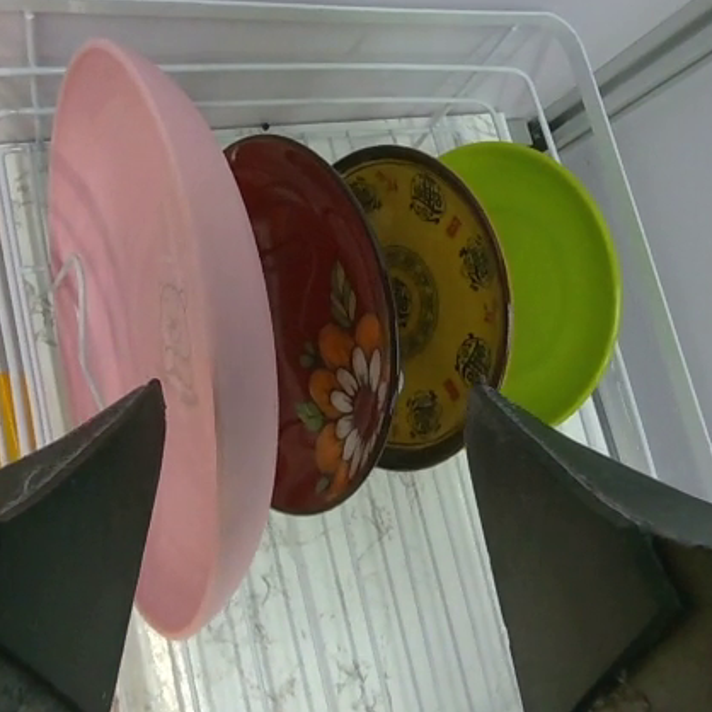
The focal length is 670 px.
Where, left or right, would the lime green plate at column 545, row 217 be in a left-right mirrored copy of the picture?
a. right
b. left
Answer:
b.
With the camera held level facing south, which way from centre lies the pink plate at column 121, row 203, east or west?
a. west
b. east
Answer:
b.
